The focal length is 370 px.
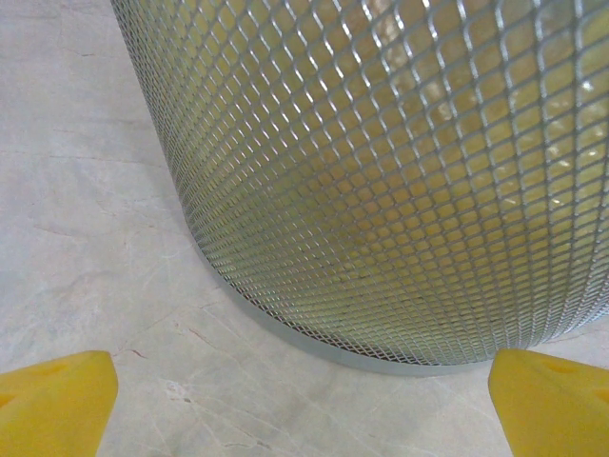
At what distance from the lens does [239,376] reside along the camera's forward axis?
144mm

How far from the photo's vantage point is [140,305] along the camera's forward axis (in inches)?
6.21

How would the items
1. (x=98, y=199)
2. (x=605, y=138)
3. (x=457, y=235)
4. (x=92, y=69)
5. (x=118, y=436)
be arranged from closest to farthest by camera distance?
1. (x=605, y=138)
2. (x=457, y=235)
3. (x=118, y=436)
4. (x=98, y=199)
5. (x=92, y=69)

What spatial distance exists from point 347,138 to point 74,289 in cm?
14.3

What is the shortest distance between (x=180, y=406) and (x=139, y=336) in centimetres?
3.3

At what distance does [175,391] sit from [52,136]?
167mm

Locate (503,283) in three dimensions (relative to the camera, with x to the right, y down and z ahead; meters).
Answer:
(0.050, 0.013, 0.090)

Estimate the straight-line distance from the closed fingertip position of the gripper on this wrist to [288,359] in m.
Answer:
0.060

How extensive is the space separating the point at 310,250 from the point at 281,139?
34 millimetres

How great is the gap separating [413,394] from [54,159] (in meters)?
0.214

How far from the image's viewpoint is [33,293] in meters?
0.156

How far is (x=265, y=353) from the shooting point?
15.1 cm

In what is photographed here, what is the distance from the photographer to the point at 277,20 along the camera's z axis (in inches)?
2.45

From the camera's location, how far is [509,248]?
81mm

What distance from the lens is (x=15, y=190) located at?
0.615 ft

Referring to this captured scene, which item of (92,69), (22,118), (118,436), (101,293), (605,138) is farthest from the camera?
(92,69)

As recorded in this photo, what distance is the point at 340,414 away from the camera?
0.139 metres

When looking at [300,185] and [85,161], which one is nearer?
[300,185]

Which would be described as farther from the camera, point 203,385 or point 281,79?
point 203,385

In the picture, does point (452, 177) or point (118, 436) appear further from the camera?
point (118, 436)

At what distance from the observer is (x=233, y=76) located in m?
0.074

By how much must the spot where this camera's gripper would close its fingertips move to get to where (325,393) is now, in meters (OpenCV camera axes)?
(0.010, 0.028, 0.051)

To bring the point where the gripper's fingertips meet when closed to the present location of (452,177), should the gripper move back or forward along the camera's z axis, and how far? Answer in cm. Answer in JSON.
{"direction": "back", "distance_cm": 2.2}

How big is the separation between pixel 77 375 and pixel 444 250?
0.085 metres

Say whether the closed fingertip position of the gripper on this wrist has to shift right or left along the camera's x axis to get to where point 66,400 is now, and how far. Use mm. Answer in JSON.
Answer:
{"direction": "left", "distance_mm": 48}

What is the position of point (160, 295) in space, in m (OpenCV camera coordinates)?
(-0.060, 0.028, 0.161)

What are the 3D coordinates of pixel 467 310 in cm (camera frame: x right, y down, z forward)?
(4.6, 2.2, 10.1)
